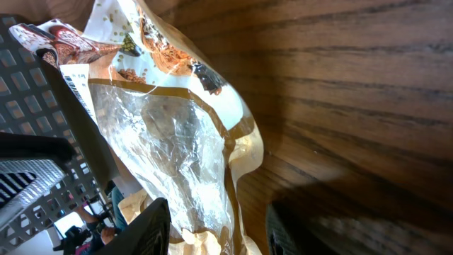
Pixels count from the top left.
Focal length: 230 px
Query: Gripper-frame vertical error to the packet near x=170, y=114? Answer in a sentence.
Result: In the tool frame, the vertical correction needed to align with the packet near x=170, y=114 is 1.5 inches up.
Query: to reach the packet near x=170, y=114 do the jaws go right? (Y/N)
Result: N
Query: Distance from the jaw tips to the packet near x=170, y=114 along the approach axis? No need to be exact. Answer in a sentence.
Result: Moving straight along its axis, the tool tip reaches the level of the packet near x=170, y=114 after 1 centimeter.
